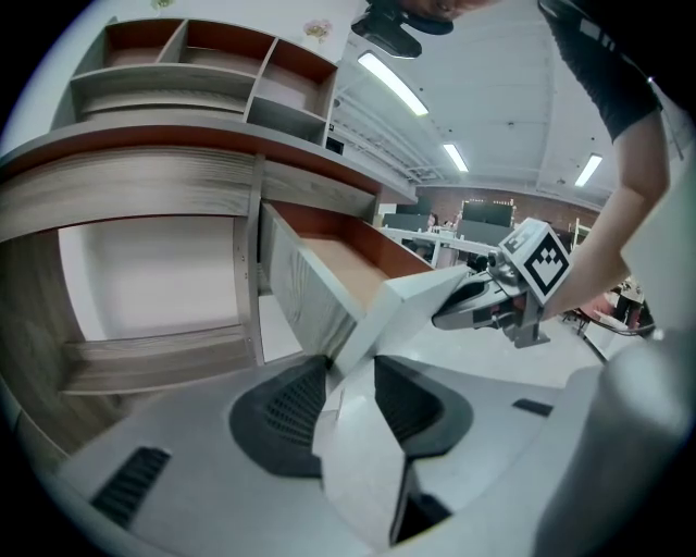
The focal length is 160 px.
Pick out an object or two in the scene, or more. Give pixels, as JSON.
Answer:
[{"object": "wooden desk", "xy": [163, 180]}]

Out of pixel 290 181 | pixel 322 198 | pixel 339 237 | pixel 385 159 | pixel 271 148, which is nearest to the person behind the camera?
pixel 271 148

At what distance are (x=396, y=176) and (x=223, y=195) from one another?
446.3 cm

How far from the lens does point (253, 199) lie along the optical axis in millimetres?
165

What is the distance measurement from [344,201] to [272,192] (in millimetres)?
118

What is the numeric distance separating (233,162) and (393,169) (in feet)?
14.398

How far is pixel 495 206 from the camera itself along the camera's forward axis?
126.3cm

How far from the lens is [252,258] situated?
18.8 centimetres

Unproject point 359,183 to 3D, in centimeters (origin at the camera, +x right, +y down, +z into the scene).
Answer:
(1.4, -15.4, 24.3)

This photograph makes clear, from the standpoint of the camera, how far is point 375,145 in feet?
9.191

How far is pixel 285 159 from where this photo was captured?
0.168m

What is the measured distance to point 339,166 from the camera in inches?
7.36

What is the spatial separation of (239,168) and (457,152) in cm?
333.2

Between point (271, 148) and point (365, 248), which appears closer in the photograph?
point (271, 148)

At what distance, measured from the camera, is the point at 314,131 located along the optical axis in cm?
45.4

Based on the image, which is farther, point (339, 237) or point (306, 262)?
point (339, 237)

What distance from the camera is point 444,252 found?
1.855 meters

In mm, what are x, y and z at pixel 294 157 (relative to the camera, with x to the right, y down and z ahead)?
(-66, -143, 162)
